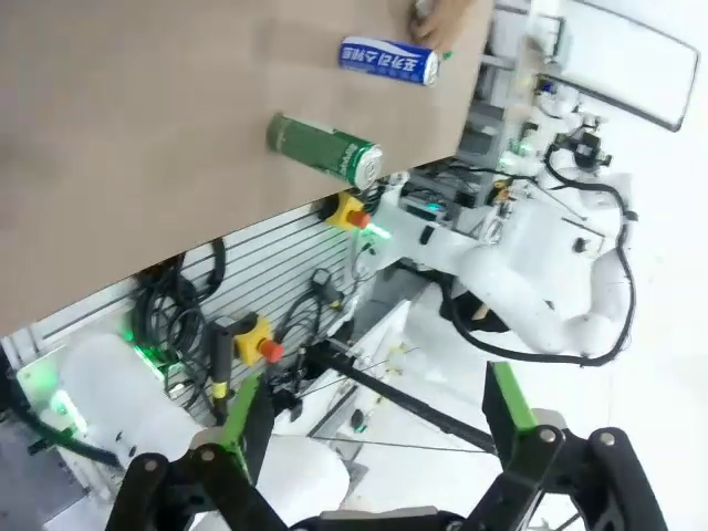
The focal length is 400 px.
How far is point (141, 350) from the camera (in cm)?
53.3
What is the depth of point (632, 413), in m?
3.27
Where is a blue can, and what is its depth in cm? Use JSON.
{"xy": [392, 60], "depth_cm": 45.5}
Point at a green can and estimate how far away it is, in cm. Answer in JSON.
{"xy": [347, 157], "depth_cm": 40.7}
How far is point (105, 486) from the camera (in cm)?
58.2
